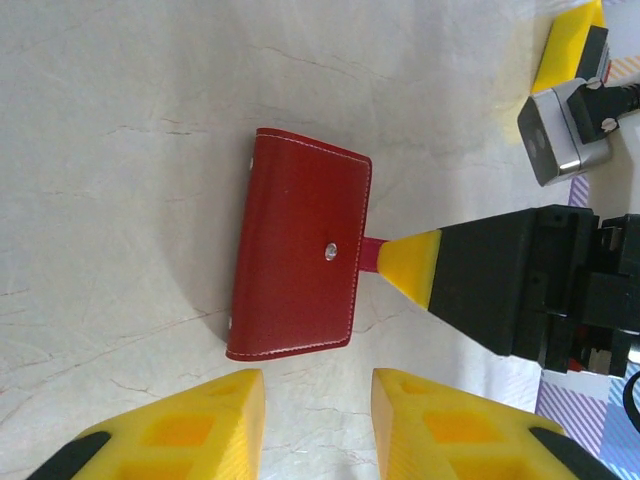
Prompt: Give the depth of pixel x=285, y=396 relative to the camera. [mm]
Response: ~220 mm

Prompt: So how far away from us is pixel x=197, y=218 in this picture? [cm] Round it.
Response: ~17 cm

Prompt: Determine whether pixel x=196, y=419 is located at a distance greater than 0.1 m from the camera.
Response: No

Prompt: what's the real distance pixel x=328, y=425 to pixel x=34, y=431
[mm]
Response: ~164 mm

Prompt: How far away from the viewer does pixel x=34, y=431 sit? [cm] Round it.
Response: ~14 cm

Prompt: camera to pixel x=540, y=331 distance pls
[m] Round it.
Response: ~0.15 m

